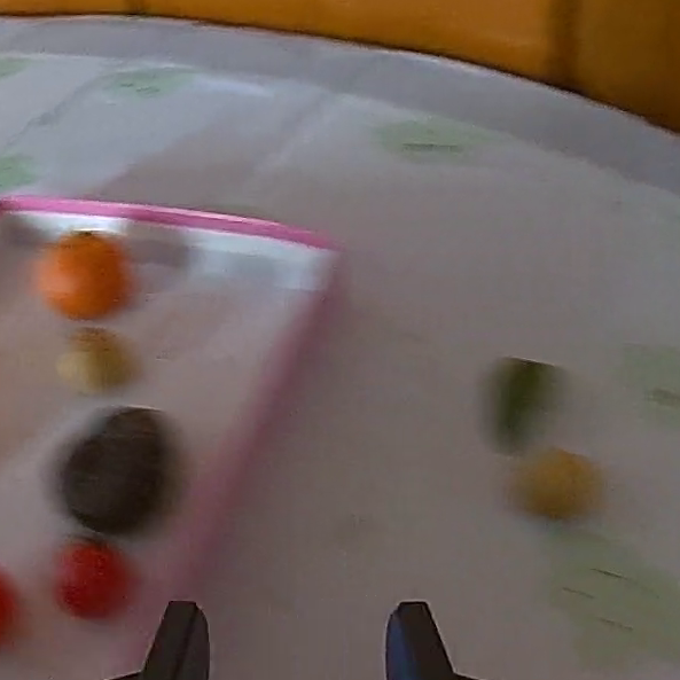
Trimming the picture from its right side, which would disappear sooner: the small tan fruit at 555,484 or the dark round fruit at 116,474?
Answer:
the small tan fruit
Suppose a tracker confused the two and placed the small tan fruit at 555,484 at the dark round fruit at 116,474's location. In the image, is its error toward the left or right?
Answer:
left
